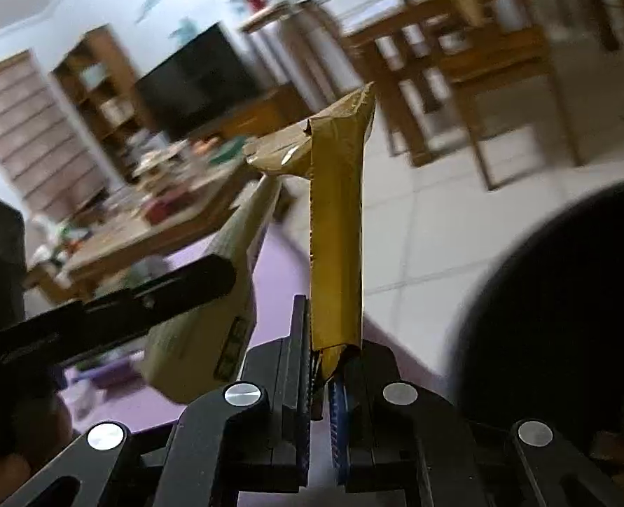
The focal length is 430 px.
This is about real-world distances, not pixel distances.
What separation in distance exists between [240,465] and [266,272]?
39.0 cm

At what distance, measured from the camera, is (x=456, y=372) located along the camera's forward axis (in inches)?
9.88

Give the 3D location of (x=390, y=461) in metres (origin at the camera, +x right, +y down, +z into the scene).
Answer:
(0.016, 0.042, 0.080)

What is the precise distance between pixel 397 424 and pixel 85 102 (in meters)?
5.152

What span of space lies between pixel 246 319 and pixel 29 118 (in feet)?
15.826

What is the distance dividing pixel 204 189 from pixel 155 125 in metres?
2.457

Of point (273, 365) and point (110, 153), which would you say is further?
point (110, 153)

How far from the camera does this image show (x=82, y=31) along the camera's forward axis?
12.930 ft

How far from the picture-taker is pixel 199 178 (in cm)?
226.5

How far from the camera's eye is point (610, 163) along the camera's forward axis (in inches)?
52.78

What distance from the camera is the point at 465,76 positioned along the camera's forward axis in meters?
1.452

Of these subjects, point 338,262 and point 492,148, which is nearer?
point 338,262

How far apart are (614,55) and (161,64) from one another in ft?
12.325

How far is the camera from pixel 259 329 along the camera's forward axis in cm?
38.2

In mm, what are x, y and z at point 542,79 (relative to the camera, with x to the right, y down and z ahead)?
(1369, -992, 2150)

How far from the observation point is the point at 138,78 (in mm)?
4111

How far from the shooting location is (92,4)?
370.9 centimetres

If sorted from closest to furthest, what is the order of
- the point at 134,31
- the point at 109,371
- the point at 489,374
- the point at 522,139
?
the point at 489,374
the point at 109,371
the point at 522,139
the point at 134,31

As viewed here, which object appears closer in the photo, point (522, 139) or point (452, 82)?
point (452, 82)

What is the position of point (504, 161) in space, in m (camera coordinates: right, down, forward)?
(0.862, -0.395, 1.773)

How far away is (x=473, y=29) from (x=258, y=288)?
4.591ft

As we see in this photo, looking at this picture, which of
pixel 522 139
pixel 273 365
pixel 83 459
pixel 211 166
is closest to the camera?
pixel 83 459

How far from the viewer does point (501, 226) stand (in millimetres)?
1483
